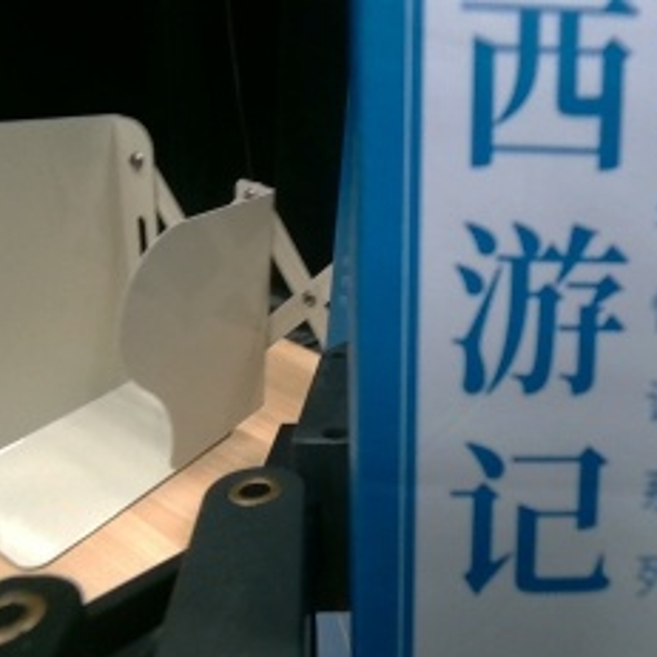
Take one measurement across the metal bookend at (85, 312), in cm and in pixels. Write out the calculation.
Real size: about 19.2 cm
Opposite edges: (16, 122), (150, 488)
Apparent size = sqrt((150 - 16)^2 + (488 - 122)^2) = 390 px
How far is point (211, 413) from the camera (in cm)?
33.1
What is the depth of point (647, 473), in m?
0.054
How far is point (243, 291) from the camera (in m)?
0.315
